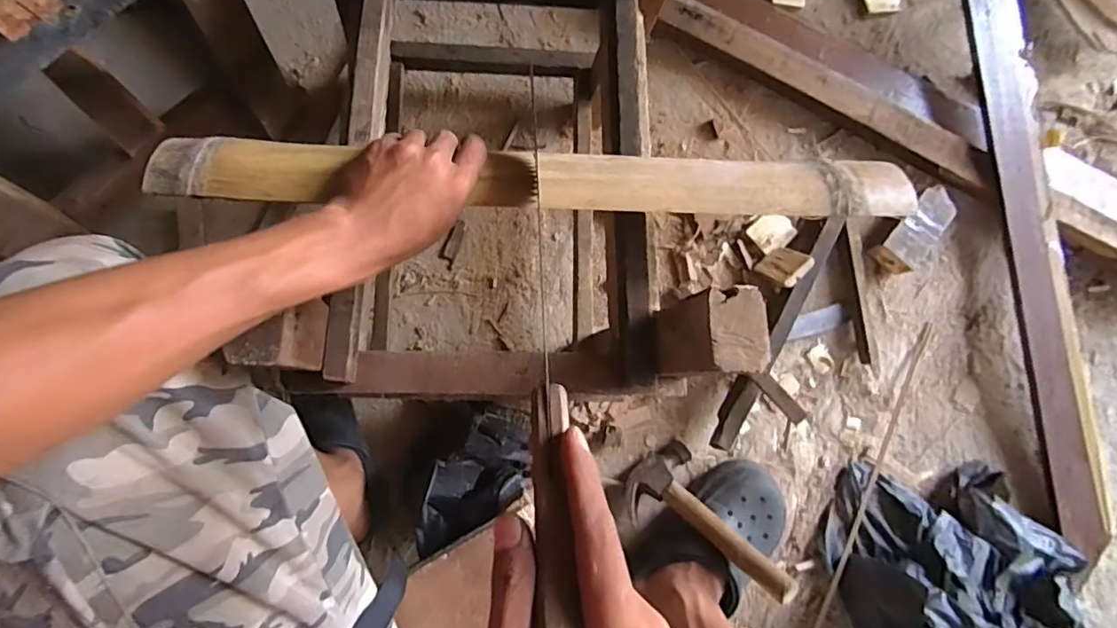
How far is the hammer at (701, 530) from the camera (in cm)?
65.6
